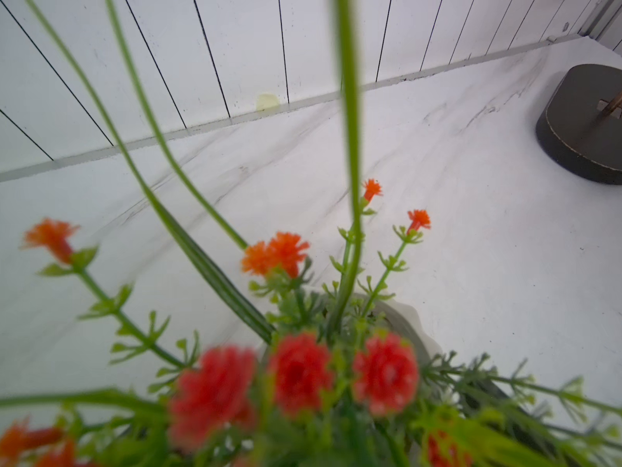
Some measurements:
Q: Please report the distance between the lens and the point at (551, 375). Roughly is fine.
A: It's about 17 cm away.
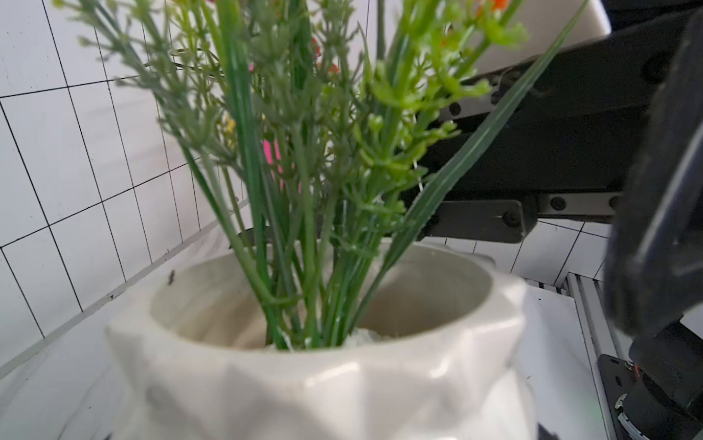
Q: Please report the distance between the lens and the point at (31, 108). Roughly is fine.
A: It's about 39 cm away.
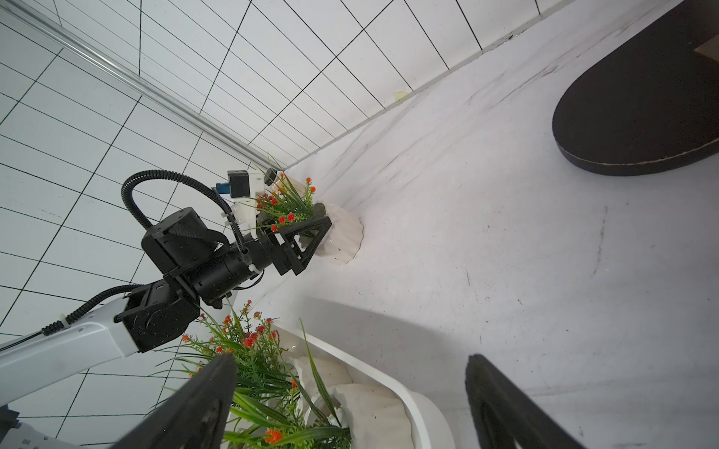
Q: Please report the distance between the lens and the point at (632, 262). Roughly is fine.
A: It's about 19 cm away.
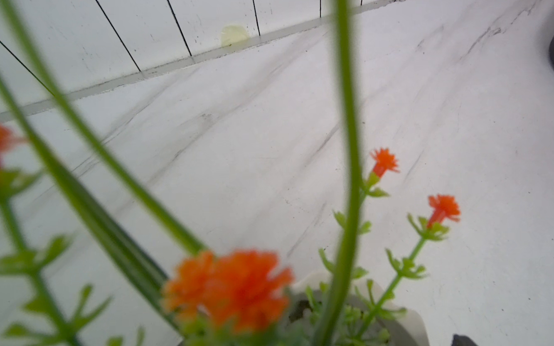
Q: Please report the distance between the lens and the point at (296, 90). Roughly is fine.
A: It's about 25 cm away.
